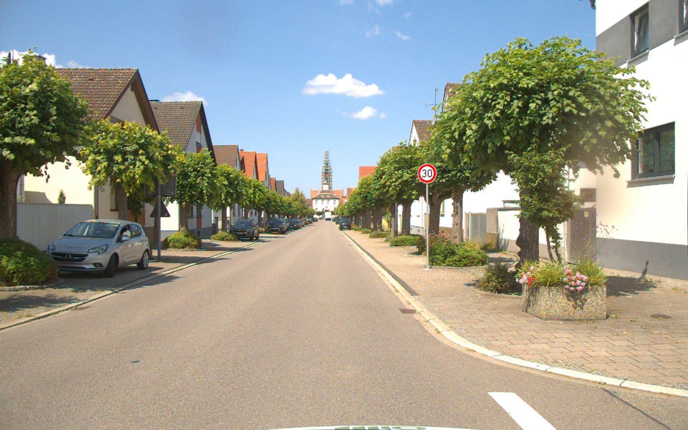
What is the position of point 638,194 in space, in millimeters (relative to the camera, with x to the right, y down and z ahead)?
(7059, -393, 14150)

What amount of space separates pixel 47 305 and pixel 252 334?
5962 mm

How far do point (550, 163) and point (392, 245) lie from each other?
23.0 metres

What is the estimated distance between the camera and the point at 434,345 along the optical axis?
25.0 ft

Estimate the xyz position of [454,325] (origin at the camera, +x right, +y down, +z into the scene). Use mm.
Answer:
(1661, 1710, 9125)

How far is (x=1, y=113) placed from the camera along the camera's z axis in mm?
11998

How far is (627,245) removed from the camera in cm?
1469

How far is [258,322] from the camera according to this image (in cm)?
902

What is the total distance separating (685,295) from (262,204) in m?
42.3

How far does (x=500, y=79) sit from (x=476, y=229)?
20084 mm

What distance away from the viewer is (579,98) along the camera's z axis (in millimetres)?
9417

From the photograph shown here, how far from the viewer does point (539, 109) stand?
9801mm

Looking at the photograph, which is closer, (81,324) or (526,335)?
(526,335)

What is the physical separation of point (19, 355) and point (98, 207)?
67.3ft

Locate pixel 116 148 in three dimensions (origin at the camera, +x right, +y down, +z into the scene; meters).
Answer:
(-7.93, -2.03, 19.70)

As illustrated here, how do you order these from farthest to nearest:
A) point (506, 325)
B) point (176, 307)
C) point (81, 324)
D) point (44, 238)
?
point (44, 238) → point (176, 307) → point (81, 324) → point (506, 325)

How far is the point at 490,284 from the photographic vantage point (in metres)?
12.3

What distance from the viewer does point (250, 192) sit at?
50758 mm

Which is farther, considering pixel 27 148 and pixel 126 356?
pixel 27 148

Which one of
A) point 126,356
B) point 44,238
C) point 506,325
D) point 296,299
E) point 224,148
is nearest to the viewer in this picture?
point 126,356

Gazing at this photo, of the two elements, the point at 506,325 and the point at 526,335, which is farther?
the point at 506,325

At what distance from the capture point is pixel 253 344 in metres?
7.37

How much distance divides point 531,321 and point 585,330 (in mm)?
920
